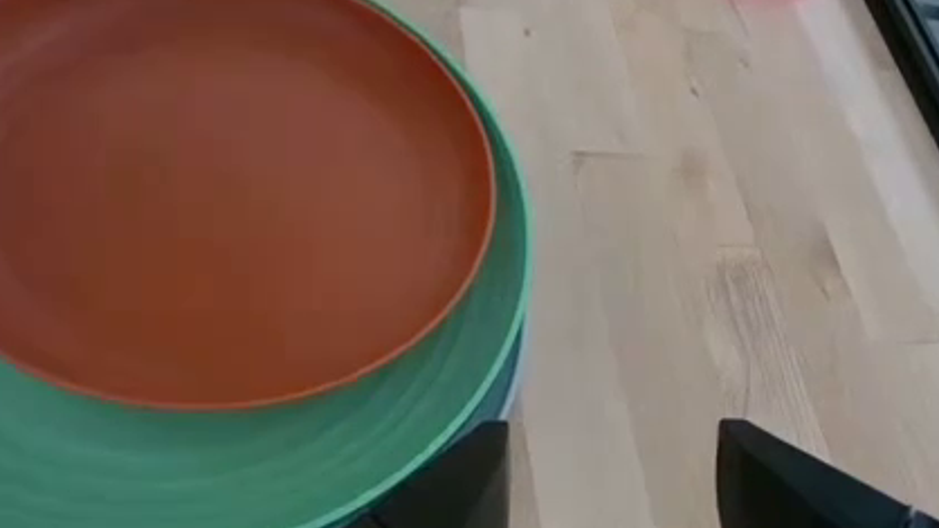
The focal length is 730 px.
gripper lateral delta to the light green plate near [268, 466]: Left by 0.09 metres.
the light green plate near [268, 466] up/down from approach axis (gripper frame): Down by 0.06 metres.
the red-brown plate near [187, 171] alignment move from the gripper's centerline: Left by 0.13 metres / up by 0.02 metres.
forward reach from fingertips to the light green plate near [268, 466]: 0.10 metres.
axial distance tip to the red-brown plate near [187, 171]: 0.16 metres.
